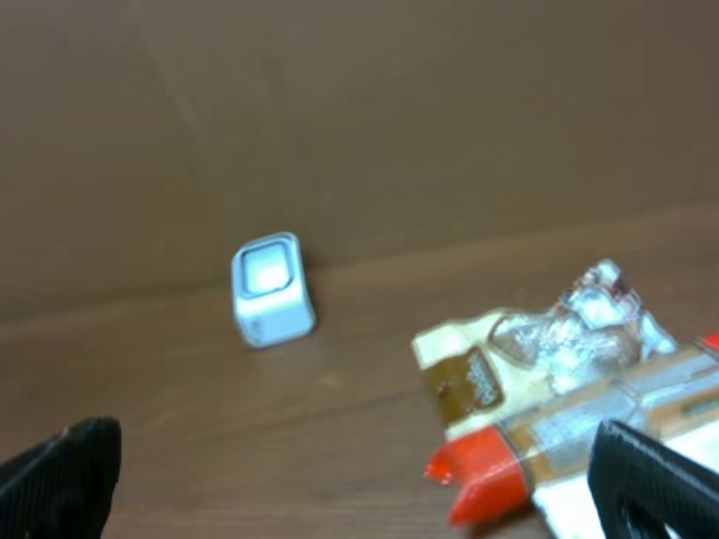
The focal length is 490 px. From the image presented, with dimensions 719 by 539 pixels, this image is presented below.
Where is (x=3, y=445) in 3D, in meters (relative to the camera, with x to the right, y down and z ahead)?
(-0.462, 0.228, 0.618)

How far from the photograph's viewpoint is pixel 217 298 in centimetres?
76.4

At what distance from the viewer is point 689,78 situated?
0.545 metres

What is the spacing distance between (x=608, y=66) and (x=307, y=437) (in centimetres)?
52.3

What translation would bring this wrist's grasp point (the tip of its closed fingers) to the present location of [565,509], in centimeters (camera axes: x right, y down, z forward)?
(15.1, 14.0, 25.8)

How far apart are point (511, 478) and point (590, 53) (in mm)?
456

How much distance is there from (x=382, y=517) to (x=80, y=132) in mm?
621

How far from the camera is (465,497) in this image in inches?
14.02

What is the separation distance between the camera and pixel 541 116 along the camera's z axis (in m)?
0.585

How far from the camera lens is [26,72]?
2.022 feet

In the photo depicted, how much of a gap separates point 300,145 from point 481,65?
244 millimetres

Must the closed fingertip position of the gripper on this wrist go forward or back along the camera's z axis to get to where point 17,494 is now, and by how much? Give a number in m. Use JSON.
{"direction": "back", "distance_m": 0.028}

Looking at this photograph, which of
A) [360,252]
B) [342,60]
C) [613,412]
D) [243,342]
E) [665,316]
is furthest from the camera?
[360,252]

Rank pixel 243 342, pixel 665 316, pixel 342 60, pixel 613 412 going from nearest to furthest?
1. pixel 613 412
2. pixel 665 316
3. pixel 342 60
4. pixel 243 342

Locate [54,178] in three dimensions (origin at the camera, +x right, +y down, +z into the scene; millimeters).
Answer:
(-454, -135, 711)

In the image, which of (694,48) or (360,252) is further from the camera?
(360,252)

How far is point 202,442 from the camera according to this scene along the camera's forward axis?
1.749ft

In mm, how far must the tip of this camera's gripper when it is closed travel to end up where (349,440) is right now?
412

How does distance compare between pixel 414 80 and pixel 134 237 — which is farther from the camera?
pixel 134 237

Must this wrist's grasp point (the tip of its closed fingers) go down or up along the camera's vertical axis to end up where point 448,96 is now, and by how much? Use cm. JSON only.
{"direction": "up", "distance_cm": 24.2}

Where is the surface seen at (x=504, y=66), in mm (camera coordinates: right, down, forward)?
(165, -232, 555)

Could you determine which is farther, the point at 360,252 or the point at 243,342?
the point at 360,252

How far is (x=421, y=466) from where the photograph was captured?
440 mm

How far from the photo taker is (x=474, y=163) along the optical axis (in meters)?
0.631

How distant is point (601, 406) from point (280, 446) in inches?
11.99

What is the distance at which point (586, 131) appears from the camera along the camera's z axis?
59.0 centimetres

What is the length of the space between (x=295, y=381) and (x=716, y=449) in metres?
0.397
